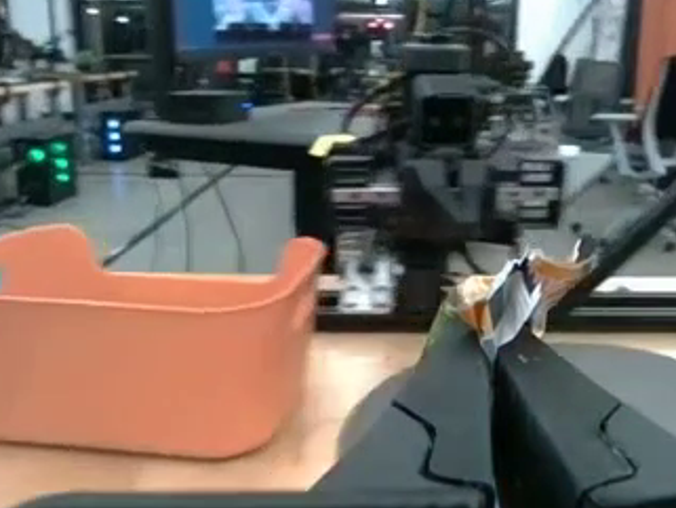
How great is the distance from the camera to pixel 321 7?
166.1cm

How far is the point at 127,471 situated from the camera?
1.617ft

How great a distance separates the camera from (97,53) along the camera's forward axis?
18.208 ft

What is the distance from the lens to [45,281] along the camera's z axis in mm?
627

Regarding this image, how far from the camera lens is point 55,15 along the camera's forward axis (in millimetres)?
5456

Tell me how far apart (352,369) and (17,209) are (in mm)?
4652

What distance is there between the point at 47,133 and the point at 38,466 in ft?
16.115

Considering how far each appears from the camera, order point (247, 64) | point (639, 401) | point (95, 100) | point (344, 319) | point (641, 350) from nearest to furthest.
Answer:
point (639, 401), point (641, 350), point (344, 319), point (247, 64), point (95, 100)

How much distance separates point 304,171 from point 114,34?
4.963 metres

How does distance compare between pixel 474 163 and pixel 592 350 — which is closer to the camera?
pixel 474 163

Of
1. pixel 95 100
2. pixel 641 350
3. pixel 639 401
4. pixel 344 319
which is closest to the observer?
pixel 639 401

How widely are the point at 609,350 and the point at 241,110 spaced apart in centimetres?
86.3

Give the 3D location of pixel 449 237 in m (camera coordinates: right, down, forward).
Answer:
(0.080, -0.012, 0.479)

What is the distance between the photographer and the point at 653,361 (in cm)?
61.9

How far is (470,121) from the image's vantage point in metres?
0.503

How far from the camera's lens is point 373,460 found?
0.210 feet

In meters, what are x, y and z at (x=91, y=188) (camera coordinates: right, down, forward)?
(-1.831, -0.497, 5.329)

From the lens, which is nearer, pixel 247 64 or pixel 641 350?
pixel 641 350

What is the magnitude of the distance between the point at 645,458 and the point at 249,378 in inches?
16.87

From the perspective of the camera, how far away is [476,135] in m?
0.512

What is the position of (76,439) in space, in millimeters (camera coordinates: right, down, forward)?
(-182, 131, 511)

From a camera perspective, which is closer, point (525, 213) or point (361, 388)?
point (525, 213)

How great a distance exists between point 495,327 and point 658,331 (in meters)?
0.676
